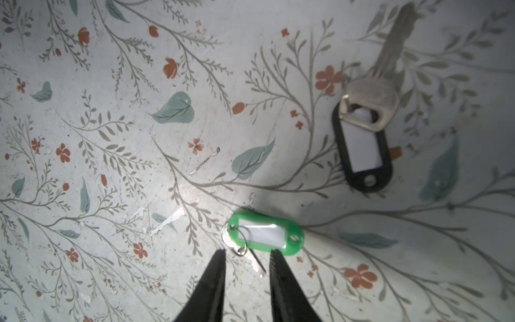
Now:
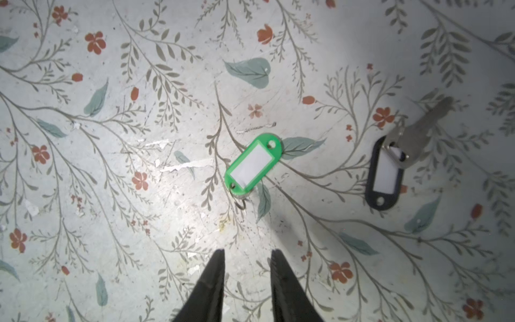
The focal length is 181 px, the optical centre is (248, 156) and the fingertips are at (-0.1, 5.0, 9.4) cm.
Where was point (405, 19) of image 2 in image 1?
out of view
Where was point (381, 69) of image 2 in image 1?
[299, 27]
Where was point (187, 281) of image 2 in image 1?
out of view
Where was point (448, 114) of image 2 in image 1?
[416, 28]
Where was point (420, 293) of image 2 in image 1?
[485, 274]
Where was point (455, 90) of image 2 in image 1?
out of view
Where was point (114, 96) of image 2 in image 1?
[93, 189]
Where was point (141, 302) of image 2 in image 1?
out of view
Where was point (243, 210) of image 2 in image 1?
[230, 245]
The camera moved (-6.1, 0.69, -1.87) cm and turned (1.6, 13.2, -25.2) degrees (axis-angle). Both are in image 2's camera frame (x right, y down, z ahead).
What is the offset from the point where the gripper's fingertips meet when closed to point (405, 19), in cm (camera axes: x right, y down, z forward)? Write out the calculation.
In image 1: out of view, so can't triangulate
Depth by eye ≈ 11.8 cm
Right of the camera ≈ 10.3 cm
Down from the camera ≈ -8.3 cm
Offset = (right, down, depth) − fingertips = (10.3, -8.3, 11.8) − (-0.1, 5.0, 9.4) = (10.4, -13.3, 2.4) cm
Between the fingers? no
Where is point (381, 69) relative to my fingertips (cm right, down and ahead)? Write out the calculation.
In image 1: (299, 27)
Lens distortion: small
With the camera's turn undone = (299, 27) rotated by (-1.6, -13.2, 25.2) degrees = (301, 65)
Disparity in x = 301 − 381 = -80 px
Pixels from centre = 301 − 248 = 53 px
Depth = (focal length × move right − pixels from centre × move ahead) ÷ disparity = (181 × (-6.1) − 53 × (-1.87)) ÷ (-80) = (-1104.1 − (-99.11)) ÷ (-80) = -1004.99 ÷ (-80) = 12.6 cm
Right of the camera ≈ 9.3 cm
Down from the camera ≈ -5.6 cm
Offset = (right, down, depth) − fingertips = (9.3, -5.6, 12.6) − (-0.1, 5.0, 9.4) = (9.4, -10.6, 3.2) cm
Between the fingers? no
